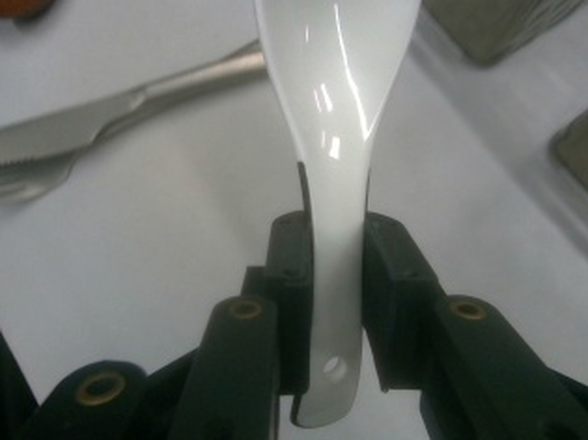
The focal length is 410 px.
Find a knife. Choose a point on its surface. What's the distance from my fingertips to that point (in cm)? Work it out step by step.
Where the fingertips would meet: pixel (329, 247), depth ≈ 11.2 cm
Knife: pixel (64, 131), depth ≈ 19.4 cm
Ahead = object depth − fingertip depth = 19.4 − 11.2 = 8.2 cm
Right of the fingertips ≈ -12.1 cm
Down from the fingertips ≈ -5.0 cm
Straight-line distance = √(ahead² + right² + down²) = √(8.2² + (-12.1)² + (-5.0)²) = 15.4 cm
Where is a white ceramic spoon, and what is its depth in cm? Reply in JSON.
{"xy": [335, 34], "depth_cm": 8.1}
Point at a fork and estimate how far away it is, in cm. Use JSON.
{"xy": [6, 183], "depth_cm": 19.7}
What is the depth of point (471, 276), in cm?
18.4
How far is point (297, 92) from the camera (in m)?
0.08
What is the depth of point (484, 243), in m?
0.19
